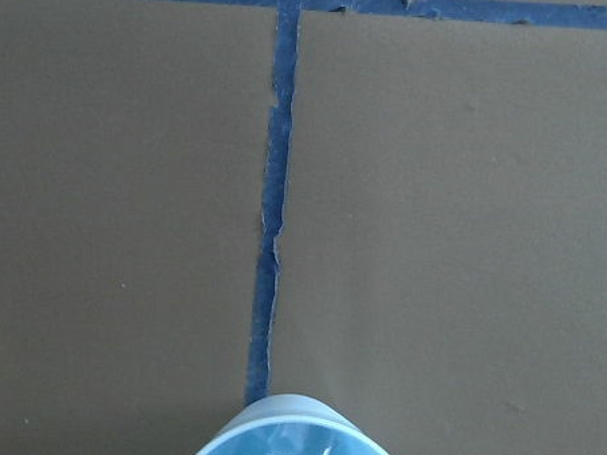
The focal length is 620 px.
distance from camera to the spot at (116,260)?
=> 25.5 centimetres
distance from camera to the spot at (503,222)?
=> 26.1 centimetres
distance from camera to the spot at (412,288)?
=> 25.8 centimetres
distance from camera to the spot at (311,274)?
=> 25.7 centimetres
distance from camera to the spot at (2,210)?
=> 25.5 centimetres
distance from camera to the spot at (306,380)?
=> 25.4 centimetres
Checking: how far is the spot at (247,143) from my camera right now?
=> 26.0 centimetres
